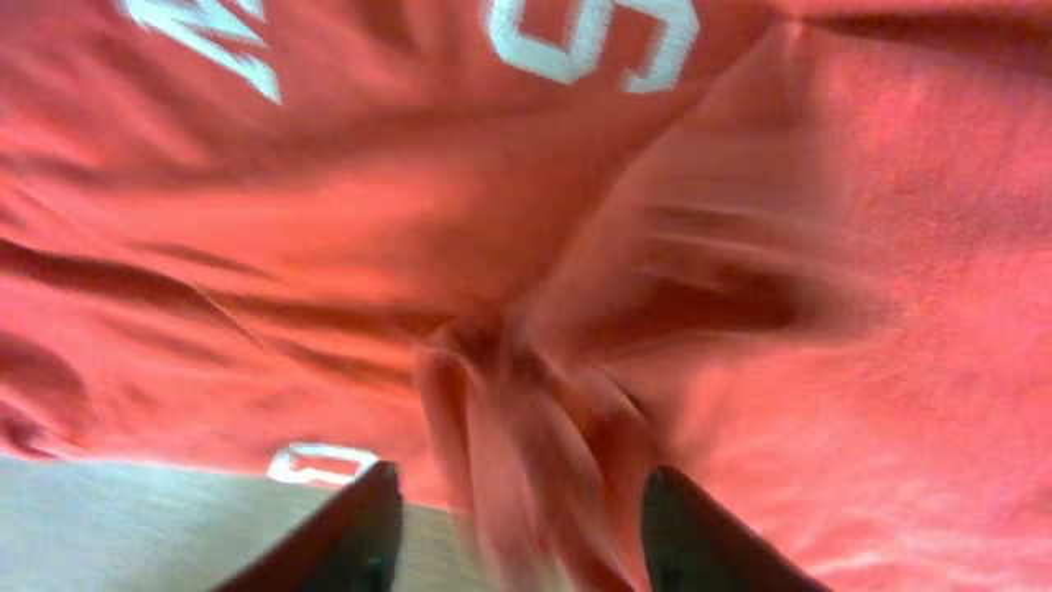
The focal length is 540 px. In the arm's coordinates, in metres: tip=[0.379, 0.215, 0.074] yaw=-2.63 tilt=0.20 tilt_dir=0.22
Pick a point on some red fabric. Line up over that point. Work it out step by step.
Red fabric: at (740, 247)
Spot straight below the gripper: (569, 316)
Error right in the picture ≈ 0.047 m
Error up in the picture ≈ 0.025 m
Picture right, in the arm's axes = (cos(yaw), sin(yaw)) = (cos(-2.63), sin(-2.63)) = (-0.872, -0.490)
Picture up, in the arm's axes = (-sin(yaw), cos(yaw)) = (0.490, -0.872)
Move = error right × picture right + error up × picture up = 0.047 × (-0.872, -0.490) + 0.025 × (0.490, -0.872) = (-0.029, -0.045) m
New position = tip + move = (0.379, 0.215) + (-0.029, -0.045) = (0.350, 0.170) m
Length of the move = √((-0.029)² + (-0.045)²) = 0.054 m
Lined up before moving (within 0.02 m)? 0.054 ≥ 0.02, so no
